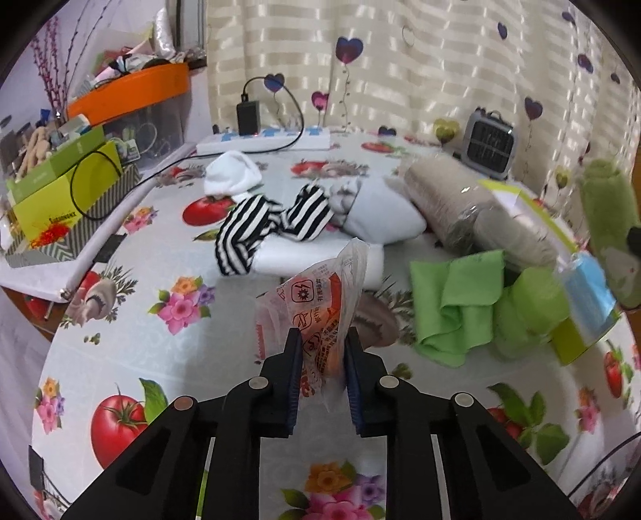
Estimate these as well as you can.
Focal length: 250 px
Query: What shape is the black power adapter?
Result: It is a small rectangular block.
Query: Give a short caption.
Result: A black gripper reaches over a cluttered table with a patterned tablecloth.
Query: For the log: distance between the striped sock located at (x=265, y=228) and the wrapped beige roll located at (x=453, y=200), in cm? A rough figure will do.
Result: 17 centimeters
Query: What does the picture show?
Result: Two black gripper jaws are at a plastic packet with orange print on a fruit-and-flower tablecloth, with socks, cloths, boxes and a heart-patterned curtain behind.
